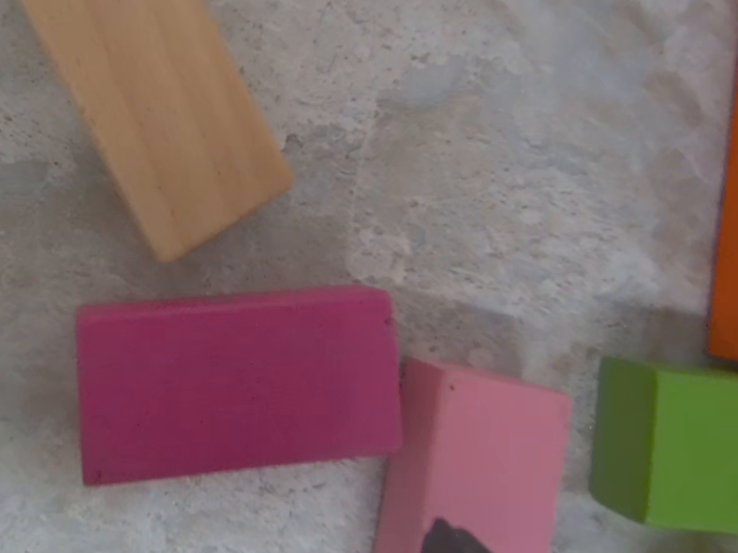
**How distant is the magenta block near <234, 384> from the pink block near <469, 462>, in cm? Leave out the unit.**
4.6

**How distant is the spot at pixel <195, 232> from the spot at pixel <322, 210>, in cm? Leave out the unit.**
3.1

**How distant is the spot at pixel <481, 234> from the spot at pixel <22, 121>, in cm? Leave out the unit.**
9.6

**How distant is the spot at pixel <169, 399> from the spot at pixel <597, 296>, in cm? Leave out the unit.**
9.5

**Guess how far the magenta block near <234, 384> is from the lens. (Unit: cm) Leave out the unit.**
11.1

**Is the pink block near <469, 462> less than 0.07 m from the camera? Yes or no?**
No.

